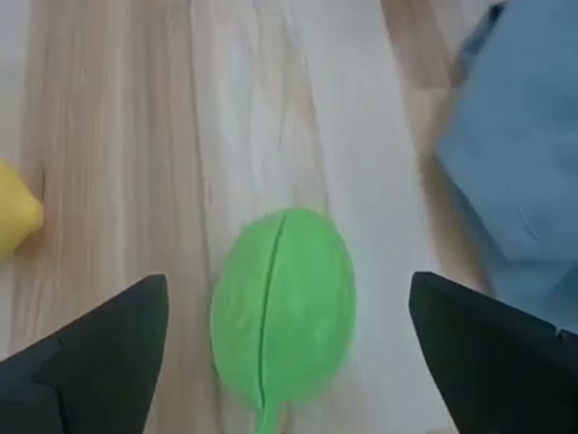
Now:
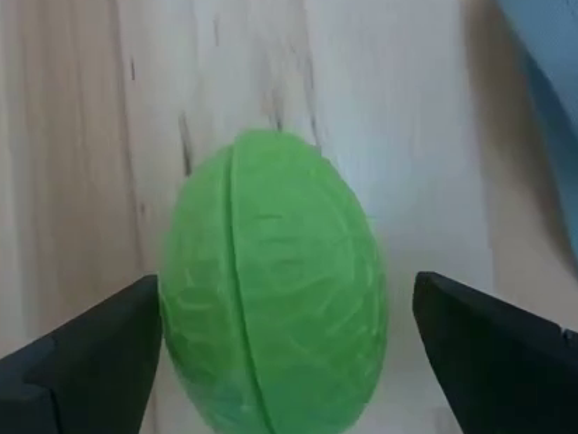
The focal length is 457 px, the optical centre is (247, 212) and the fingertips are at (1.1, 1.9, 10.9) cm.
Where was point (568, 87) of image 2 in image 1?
[484, 211]
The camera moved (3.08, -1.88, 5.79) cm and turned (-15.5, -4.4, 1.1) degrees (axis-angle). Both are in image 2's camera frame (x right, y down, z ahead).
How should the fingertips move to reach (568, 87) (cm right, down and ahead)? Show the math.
In image 1: (484, 211)
Lens distortion: small
Without the rotation = (484, 211) rotated by (15.5, 4.4, -1.1) degrees = (540, 76)
Shift in x = 540 - 568 = -28 px
Pixels from centre = 540 - 247 = 293 px
Depth = (focal length * move right - pixels from centre * move ahead) / shift = (457 * 3.08 - 293 * 5.79) / (-28) = (1407.56 - 1696.47) / (-28) = -288.91 / (-28) = 10.3 cm
Right of the camera = (x - centre x) * depth / focal length = (568 - 247) * 10.3 / 457 = 7.2 cm
Down from the camera = (y - centre y) * depth / focal length = (87 - 212) * 10.3 / 457 = -2.8 cm
Offset = (right, down, depth) - fingertips = (7.2, -2.8, 10.3) - (1.1, 1.9, 10.9) = (6.1, -4.7, -0.6) cm
Is that point where the fingertips would close? no
